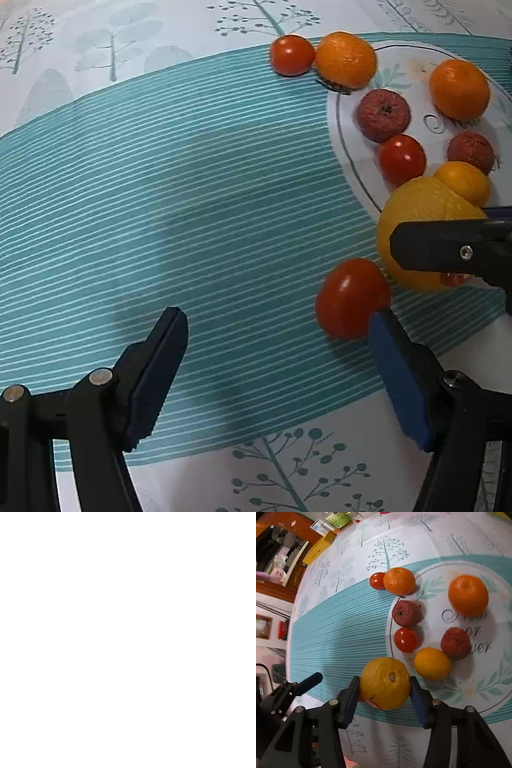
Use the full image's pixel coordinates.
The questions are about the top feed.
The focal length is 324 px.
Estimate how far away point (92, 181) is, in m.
0.16
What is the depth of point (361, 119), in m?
0.17
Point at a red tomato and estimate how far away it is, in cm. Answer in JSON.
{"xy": [353, 297], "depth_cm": 12.7}
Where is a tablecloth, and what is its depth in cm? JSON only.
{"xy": [91, 201], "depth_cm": 15.9}
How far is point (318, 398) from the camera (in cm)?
13.6
